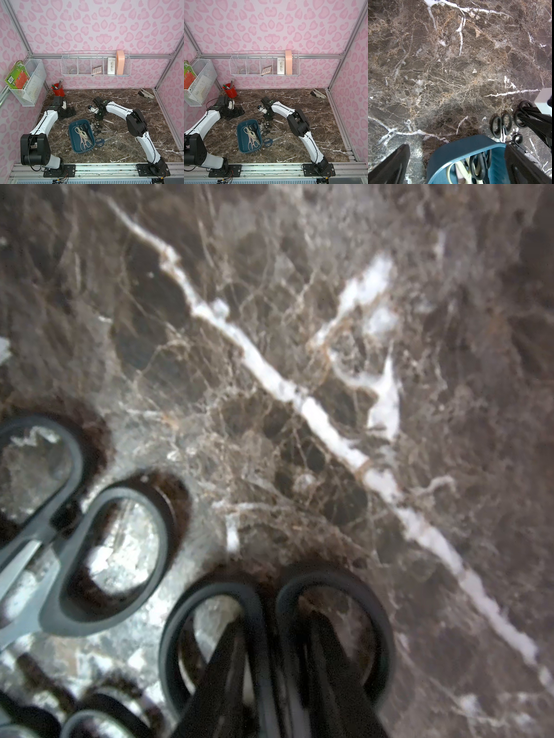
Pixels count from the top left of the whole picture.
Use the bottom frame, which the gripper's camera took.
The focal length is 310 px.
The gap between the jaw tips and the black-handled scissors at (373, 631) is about 3.2 centimetres.
